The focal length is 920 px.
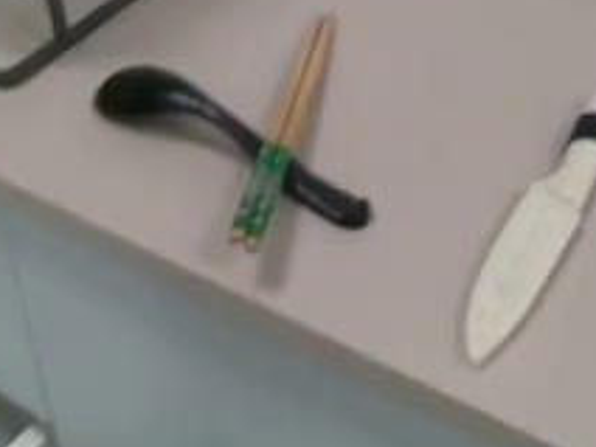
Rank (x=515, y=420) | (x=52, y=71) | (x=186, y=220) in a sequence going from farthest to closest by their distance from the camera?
1. (x=52, y=71)
2. (x=186, y=220)
3. (x=515, y=420)

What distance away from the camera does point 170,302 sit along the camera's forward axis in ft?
1.436

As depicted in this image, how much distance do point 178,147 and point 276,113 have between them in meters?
0.058

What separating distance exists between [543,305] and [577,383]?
0.041 m

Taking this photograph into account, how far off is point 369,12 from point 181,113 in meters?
0.160

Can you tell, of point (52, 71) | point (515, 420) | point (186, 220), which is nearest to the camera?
point (515, 420)

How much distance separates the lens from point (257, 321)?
38.5 cm

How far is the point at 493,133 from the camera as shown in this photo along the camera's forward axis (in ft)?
1.559

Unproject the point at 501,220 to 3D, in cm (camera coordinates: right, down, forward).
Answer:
(9.3, -0.1, 42.4)

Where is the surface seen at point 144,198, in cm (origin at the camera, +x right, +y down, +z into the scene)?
(-7.3, -1.2, 42.7)

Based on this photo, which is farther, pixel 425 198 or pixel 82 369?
pixel 82 369

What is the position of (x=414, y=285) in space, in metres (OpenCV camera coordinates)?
(0.048, 0.026, 0.390)

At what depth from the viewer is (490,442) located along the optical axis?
35.0 centimetres

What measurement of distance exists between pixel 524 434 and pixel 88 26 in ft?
1.139

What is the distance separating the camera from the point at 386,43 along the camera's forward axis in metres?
0.541

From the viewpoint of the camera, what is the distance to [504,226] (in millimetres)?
407

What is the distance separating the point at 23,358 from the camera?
1.888ft

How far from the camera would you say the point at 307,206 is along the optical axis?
422 mm

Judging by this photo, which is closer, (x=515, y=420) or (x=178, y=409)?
(x=515, y=420)

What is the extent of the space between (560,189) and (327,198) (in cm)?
10.9

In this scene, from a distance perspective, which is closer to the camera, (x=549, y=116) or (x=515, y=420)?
(x=515, y=420)

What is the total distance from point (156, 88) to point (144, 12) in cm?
12.9

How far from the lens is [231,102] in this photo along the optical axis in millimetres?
489
